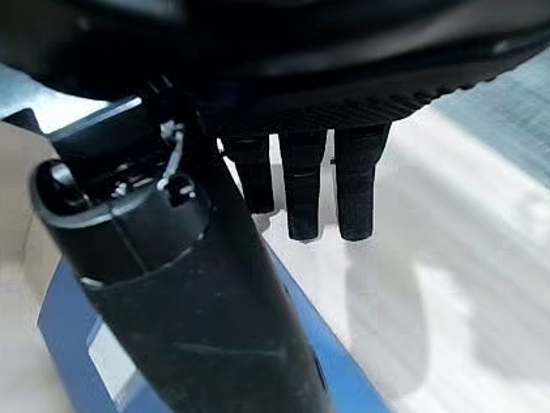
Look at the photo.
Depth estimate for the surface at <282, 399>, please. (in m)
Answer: 0.076 meters or so.
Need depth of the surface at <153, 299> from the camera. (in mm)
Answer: It's about 61 millimeters away.
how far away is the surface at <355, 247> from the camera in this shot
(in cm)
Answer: The depth is 18.5 centimeters.
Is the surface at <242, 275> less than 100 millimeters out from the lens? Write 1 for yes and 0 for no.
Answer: 1
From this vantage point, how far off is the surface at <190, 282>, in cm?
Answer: I'd say 6.1 centimeters.
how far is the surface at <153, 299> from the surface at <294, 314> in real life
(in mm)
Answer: 28 millimeters or so.
